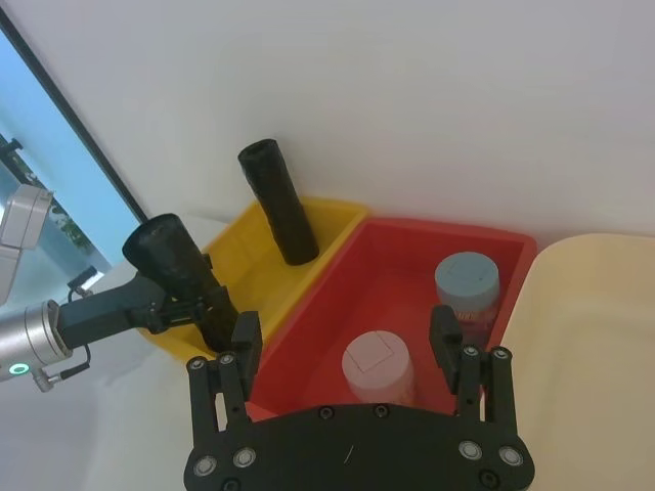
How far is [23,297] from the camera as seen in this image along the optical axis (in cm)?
198.0

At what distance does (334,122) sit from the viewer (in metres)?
0.416

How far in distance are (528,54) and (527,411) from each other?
0.264m

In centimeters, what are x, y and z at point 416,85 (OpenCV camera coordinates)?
(7.3, -13.5, 33.9)

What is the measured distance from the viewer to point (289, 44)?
38.3cm

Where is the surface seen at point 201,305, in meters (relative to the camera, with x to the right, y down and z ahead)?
(-0.123, 0.057, 0.384)

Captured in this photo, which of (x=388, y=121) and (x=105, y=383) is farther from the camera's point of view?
(x=105, y=383)

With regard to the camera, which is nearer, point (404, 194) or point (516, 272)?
point (516, 272)

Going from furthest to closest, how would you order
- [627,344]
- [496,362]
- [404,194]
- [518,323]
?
[404,194] → [627,344] → [518,323] → [496,362]

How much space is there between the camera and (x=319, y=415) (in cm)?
11.2

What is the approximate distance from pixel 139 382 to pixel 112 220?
2.720 ft

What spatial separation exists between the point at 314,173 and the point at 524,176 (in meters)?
0.235

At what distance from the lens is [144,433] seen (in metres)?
0.399

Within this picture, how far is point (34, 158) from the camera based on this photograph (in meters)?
1.193

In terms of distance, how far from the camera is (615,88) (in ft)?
0.855

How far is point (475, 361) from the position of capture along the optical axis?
0.144 m

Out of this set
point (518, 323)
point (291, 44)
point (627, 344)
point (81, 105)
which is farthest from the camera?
point (81, 105)

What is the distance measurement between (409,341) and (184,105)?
1.371 ft

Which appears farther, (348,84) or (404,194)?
(404,194)

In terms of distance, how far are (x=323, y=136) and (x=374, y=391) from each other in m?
0.274

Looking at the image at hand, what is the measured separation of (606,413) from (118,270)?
0.655 metres

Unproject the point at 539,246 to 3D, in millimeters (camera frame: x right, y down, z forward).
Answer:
(195, 1, 370)

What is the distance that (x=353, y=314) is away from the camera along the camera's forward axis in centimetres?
42.9
